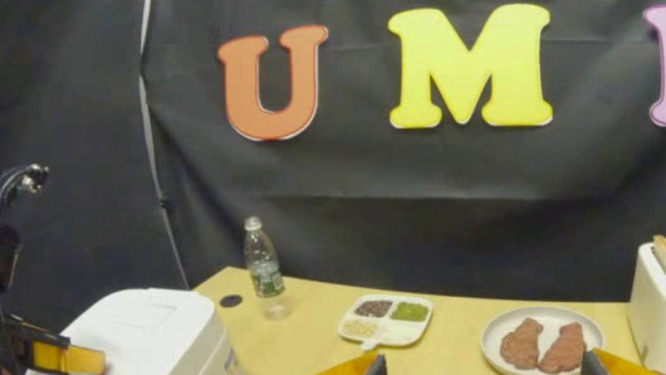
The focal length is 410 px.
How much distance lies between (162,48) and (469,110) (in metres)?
0.910

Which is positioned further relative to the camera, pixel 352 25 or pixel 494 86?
pixel 352 25

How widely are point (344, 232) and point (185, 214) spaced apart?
1.766 feet

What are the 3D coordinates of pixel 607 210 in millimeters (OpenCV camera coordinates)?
(563, 54, 700)

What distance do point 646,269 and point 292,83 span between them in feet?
2.869

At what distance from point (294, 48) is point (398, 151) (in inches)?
15.39

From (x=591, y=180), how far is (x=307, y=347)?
67.8 cm

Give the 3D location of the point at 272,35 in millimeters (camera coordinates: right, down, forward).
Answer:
(-180, -420, 954)

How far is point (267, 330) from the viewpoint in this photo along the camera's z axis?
753 millimetres

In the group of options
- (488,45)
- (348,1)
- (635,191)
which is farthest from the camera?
(348,1)

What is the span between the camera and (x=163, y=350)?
0.389 metres

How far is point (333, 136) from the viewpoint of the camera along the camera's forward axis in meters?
0.954

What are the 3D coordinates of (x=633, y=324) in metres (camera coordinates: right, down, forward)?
(0.469, 0.260, 0.488)

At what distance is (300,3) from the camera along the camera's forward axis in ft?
3.031

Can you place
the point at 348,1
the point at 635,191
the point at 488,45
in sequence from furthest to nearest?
the point at 348,1 → the point at 488,45 → the point at 635,191

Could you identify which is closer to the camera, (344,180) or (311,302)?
(311,302)

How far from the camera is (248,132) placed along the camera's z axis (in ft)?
3.403

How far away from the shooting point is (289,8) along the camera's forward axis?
36.73 inches

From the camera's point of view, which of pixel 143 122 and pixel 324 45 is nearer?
pixel 324 45

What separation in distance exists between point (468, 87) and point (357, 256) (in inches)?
20.26

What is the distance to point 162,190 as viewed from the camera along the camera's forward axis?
1.185 meters

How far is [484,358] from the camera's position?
553mm

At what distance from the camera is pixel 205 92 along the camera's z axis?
1059mm
